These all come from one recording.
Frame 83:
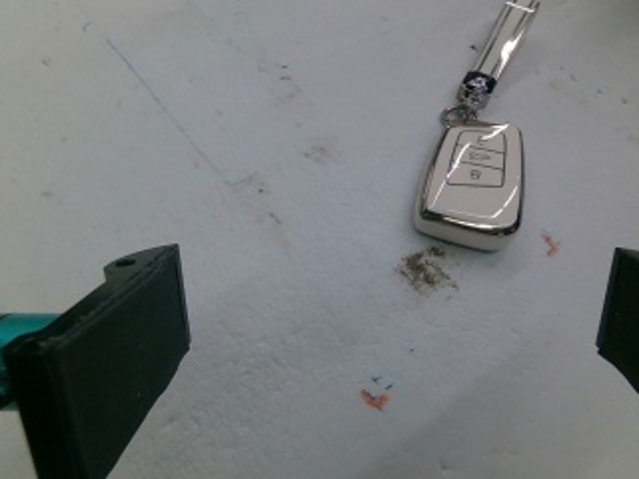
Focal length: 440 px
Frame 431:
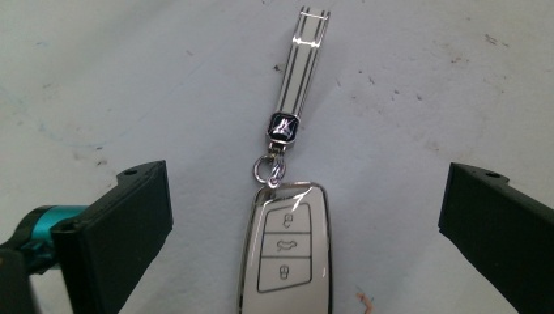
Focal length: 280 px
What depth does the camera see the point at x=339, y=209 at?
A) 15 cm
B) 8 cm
A)
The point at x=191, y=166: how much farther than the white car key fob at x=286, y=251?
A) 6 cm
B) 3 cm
B)
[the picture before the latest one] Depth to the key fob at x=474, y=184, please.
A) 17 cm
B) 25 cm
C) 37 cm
A)
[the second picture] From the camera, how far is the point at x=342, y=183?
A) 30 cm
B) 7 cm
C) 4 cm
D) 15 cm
D)
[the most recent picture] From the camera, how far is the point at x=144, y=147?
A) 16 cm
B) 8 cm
A)
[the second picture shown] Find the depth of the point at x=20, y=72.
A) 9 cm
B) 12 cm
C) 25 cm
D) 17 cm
D)
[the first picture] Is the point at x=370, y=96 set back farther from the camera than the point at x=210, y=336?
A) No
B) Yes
B)
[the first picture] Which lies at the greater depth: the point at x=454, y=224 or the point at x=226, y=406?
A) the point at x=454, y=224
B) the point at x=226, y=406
A)
